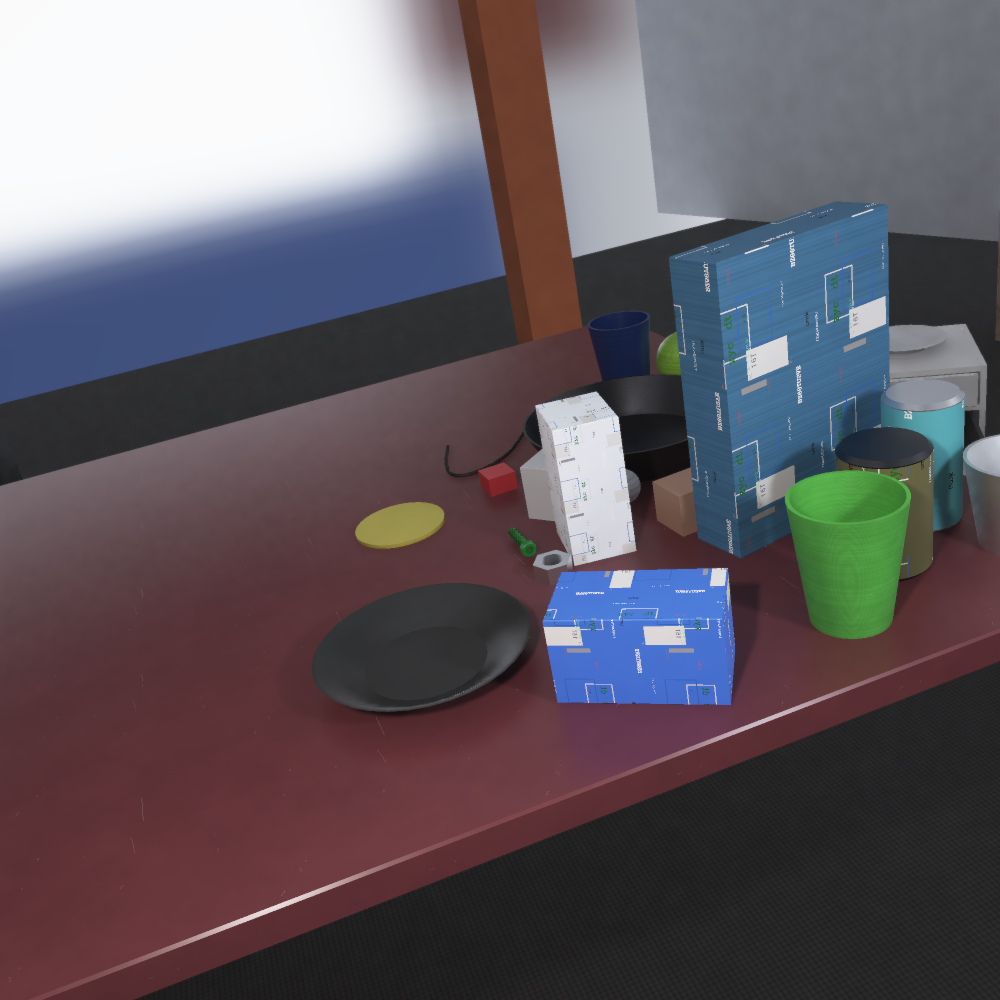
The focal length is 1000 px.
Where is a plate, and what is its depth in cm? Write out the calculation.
Position in the image: (421, 647)
Edges: (313, 678), (528, 616)
Size in pixels = sqrt((528 - 313)^2 + (678 - 616)^2) = 224 px
True size ≈ 18.1 cm
Depth = focal length * true size / size in pixels = 1000 * 18.1 / 224 = 80.8 cm
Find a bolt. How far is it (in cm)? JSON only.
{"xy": [523, 543], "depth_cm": 96.2}
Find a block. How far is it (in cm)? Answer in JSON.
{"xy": [498, 479], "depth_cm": 110.1}
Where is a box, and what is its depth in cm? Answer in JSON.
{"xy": [779, 360], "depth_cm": 84.7}
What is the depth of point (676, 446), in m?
1.038
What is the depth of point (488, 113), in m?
2.399
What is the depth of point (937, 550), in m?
0.850
